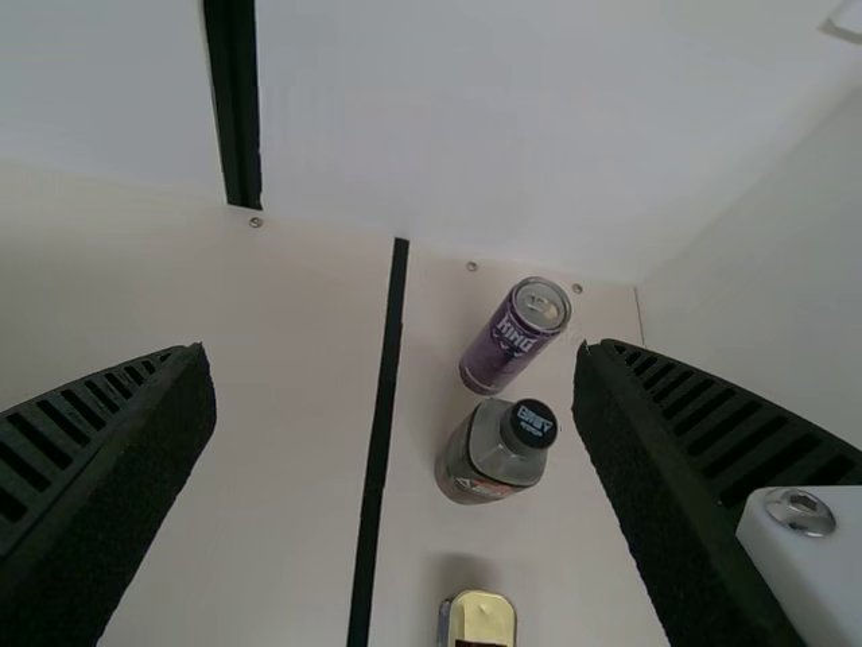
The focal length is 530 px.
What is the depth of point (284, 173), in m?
0.558
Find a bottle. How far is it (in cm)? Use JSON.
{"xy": [492, 458], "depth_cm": 40.1}
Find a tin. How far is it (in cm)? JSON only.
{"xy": [474, 619], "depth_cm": 42.1}
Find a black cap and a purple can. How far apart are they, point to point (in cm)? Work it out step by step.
Black cap: at (531, 418), depth ≈ 38.6 cm
Purple can: at (534, 313), depth ≈ 44.8 cm
Gap across the image ≈ 7.9 cm
Depth gap = 44.8 − 38.6 = 6.2 cm
Distance = √(gap across the image² + depth gap²) = √(7.9² + 6.2²) = 10.0 cm
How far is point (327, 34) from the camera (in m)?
0.420
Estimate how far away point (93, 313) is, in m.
0.505
